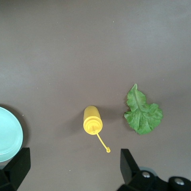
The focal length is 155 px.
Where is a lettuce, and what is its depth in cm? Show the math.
Location: (142, 113)
Opposite edges: (128, 123), (147, 103)
Span in pixels = √((147 - 128)² + (123 - 103)²) = 28 px
Actual span ≈ 8.9 cm
Distance = focal length · actual span / span in pixels = 155 · 8.9 / 28 = 49.3 cm
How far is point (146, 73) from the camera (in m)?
0.498
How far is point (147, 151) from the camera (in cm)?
54.2
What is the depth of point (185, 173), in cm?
55.7
